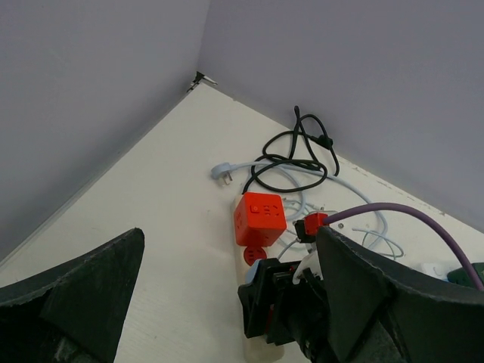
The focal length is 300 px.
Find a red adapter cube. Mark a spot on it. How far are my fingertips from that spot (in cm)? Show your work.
Where the fingertips would meet: at (230, 232), depth: about 14.8 cm
Red adapter cube: at (259, 218), depth: about 40.6 cm
Forward = object depth - fingertip depth = 40.6 - 14.8 = 25.8 cm
Right of the fingertips: about 2.6 cm
Down from the fingertips: about 2.4 cm
Distance = sqrt(forward^2 + right^2 + down^2) = sqrt(25.8^2 + 2.6^2 + 2.4^2) = 26.0 cm
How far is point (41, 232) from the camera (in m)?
0.394
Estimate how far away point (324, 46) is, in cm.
57.8
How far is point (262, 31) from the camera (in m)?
0.606
